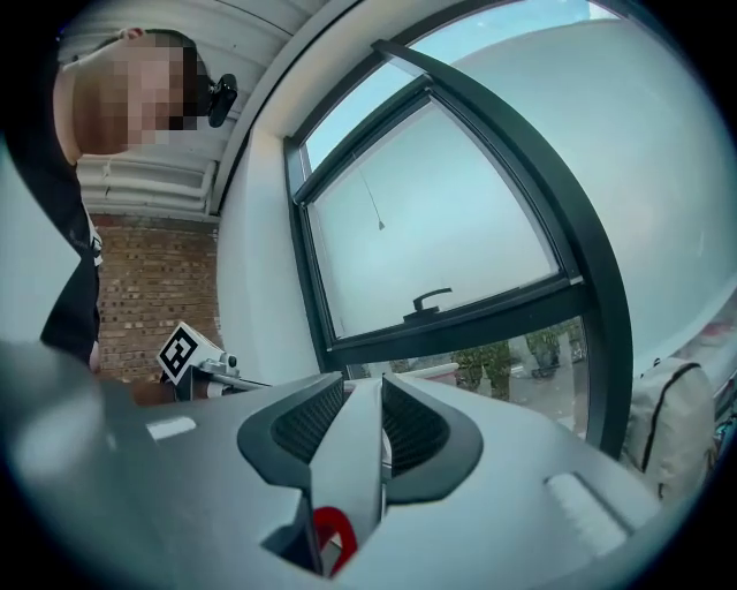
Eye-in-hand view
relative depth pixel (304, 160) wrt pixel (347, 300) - 26.0 centimetres
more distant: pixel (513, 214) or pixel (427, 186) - Pixel (427, 186)
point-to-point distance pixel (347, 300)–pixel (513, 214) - 68.2 centimetres
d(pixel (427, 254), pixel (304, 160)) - 113.5 centimetres
